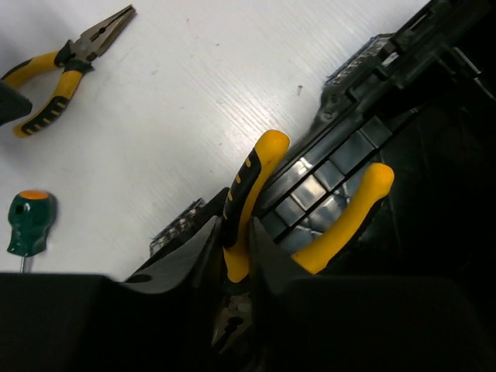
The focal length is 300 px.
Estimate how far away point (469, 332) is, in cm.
3.1
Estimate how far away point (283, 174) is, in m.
0.183
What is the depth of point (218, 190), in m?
0.290
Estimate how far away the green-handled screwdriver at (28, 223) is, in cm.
27.8
